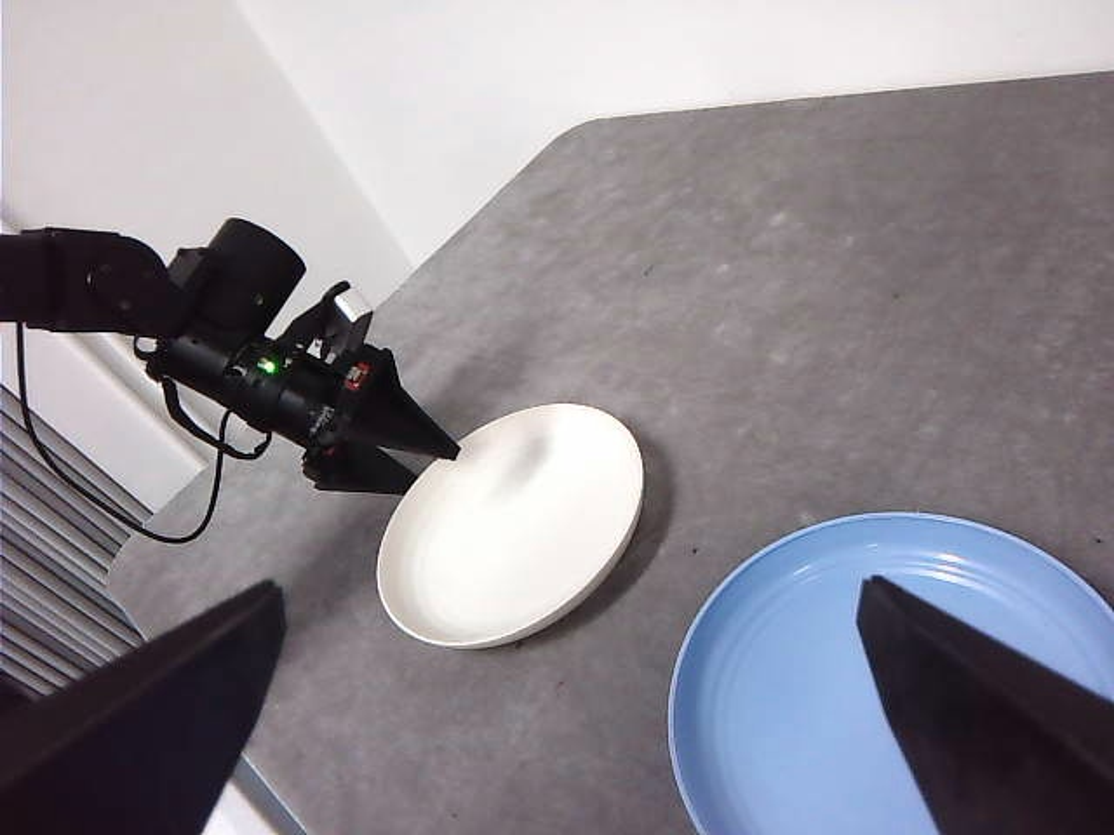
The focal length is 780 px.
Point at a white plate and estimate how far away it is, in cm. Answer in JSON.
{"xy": [505, 534], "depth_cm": 54.8}
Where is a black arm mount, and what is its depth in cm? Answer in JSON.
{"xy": [319, 387], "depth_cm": 48.7}
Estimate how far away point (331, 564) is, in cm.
60.8
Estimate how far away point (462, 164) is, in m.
1.228
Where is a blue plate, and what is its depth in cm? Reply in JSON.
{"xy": [784, 747], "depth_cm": 36.6}
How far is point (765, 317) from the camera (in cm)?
60.0
